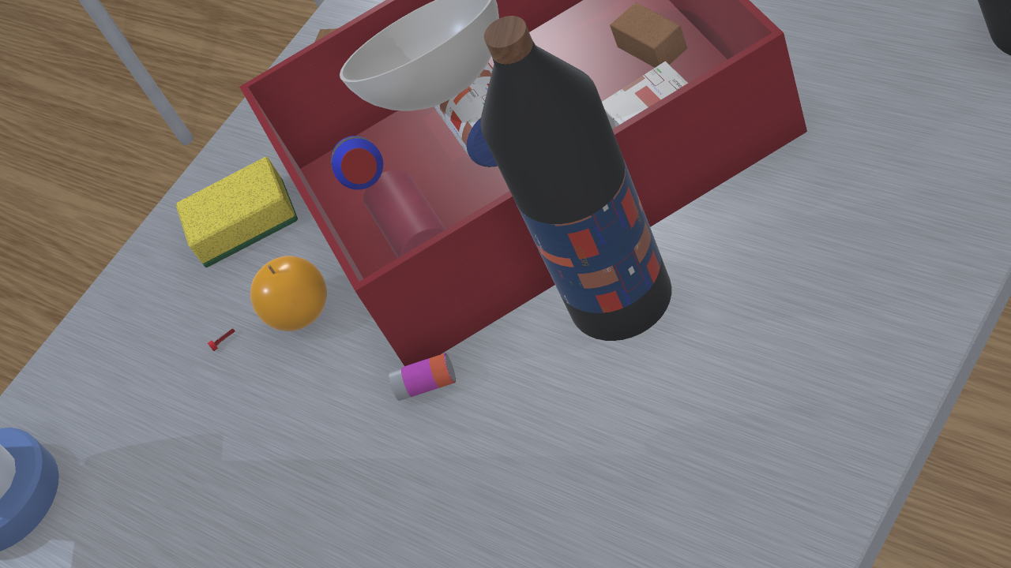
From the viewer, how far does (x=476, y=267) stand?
48.33 inches

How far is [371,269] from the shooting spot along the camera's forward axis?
1.357 meters

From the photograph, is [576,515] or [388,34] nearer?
[576,515]

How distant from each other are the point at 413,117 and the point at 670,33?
0.263 meters

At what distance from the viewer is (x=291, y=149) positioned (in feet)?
4.748

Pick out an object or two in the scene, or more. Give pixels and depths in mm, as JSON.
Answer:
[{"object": "box", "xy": [648, 35], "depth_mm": 1380}, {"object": "cylinder", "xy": [401, 211], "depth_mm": 1318}]

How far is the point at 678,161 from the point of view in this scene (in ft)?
4.104

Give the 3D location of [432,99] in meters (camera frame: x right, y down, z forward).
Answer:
(-0.063, -0.159, 1.299)

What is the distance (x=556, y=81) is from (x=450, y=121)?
34.1 cm

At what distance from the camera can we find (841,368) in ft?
3.761

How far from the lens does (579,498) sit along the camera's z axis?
115.0 centimetres

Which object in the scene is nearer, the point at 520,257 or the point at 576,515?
the point at 576,515

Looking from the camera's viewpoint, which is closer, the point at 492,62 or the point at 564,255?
the point at 564,255

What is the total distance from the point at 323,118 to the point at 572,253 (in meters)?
0.398

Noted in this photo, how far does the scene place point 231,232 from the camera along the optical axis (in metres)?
1.409

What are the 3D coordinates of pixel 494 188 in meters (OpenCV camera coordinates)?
(-0.010, -0.087, 1.369)

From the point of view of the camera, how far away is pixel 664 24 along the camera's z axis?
1382mm

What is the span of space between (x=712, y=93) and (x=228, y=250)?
49.3cm
